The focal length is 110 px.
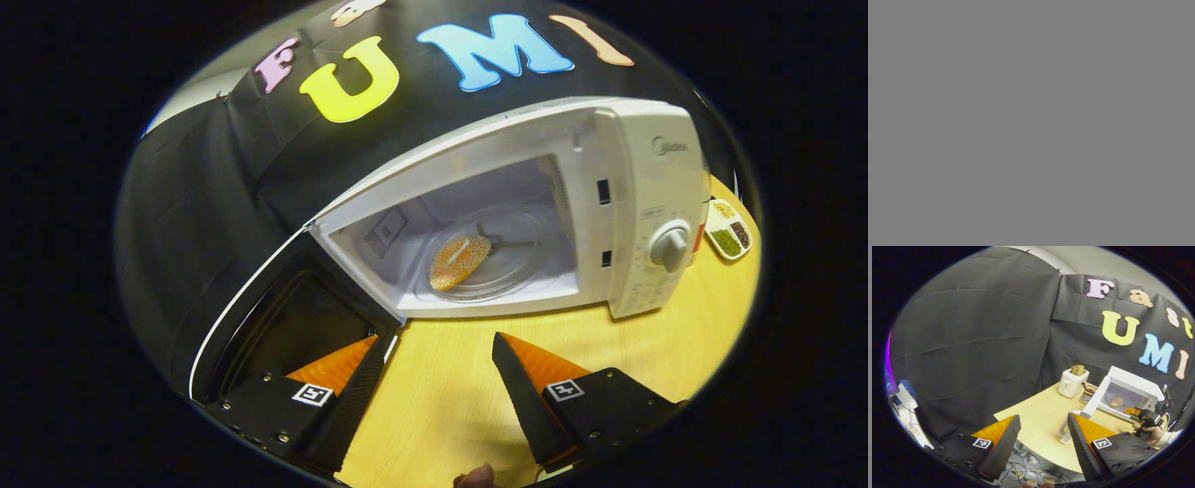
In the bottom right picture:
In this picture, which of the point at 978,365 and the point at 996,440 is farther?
the point at 978,365

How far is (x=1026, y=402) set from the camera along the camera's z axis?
0.594 meters

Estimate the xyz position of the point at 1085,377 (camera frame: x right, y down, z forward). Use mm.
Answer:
(357, 80, 675)

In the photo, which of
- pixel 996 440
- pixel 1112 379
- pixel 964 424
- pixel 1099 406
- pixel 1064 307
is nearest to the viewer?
pixel 996 440

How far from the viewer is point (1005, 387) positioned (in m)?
0.897

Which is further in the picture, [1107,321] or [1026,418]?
[1107,321]

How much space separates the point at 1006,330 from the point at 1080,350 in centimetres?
69.1

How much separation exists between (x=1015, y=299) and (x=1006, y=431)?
87.0 centimetres

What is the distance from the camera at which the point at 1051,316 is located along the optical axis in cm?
102.4

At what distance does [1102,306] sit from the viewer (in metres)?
0.697

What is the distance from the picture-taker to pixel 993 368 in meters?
0.765

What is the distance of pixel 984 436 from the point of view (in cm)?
7.8

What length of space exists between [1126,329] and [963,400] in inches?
58.48

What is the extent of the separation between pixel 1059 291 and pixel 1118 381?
45.88 inches

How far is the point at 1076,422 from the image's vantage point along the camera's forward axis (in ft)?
0.349

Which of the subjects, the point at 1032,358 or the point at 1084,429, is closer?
the point at 1084,429

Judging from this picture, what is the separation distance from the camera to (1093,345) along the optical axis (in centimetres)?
85.2

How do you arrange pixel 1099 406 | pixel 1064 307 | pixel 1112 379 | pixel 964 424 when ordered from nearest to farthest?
1. pixel 1112 379
2. pixel 1099 406
3. pixel 964 424
4. pixel 1064 307

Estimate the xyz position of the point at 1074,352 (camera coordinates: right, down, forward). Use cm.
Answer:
(38.9, -15.9, 97.5)

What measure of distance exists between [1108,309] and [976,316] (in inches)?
42.58

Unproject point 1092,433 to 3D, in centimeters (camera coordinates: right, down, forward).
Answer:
(5.7, 7.7, 7.6)

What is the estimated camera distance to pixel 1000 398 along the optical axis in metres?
0.886

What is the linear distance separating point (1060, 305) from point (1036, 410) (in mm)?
1118
